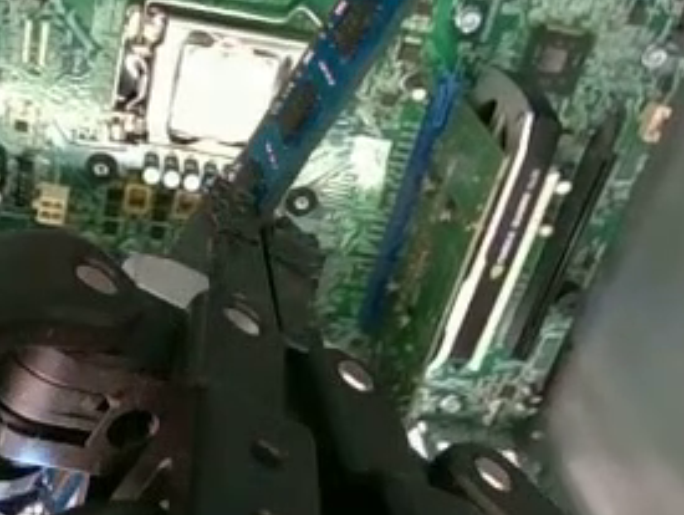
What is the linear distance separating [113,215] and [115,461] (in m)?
0.262

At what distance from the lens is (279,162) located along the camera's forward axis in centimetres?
17.5

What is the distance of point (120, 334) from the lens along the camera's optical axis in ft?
0.365

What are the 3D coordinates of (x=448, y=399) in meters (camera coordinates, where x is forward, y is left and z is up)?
(0.423, -0.043, -0.060)

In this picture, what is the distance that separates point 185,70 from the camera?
1.097 ft

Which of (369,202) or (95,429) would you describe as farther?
(369,202)

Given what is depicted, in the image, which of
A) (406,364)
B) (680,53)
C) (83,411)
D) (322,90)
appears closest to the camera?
(83,411)

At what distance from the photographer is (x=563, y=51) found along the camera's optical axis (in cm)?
35.6

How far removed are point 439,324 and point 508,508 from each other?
204 mm

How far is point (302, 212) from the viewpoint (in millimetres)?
373

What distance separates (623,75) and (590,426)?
130 millimetres

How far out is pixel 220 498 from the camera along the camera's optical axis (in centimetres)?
8.2

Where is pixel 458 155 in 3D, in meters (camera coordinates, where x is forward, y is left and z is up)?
(0.329, -0.036, 0.032)

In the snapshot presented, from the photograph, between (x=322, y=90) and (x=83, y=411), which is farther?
(x=322, y=90)

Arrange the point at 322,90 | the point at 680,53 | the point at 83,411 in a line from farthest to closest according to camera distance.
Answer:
the point at 680,53 → the point at 322,90 → the point at 83,411

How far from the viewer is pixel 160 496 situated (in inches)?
3.53

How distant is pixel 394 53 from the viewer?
34.8cm

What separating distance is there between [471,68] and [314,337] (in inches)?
9.19

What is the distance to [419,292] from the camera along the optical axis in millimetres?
341

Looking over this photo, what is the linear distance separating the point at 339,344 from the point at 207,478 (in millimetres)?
318

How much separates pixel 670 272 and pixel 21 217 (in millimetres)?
231

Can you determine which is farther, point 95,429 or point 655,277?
point 655,277

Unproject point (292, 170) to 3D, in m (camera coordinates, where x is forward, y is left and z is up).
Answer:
(0.173, 0.009, 0.015)
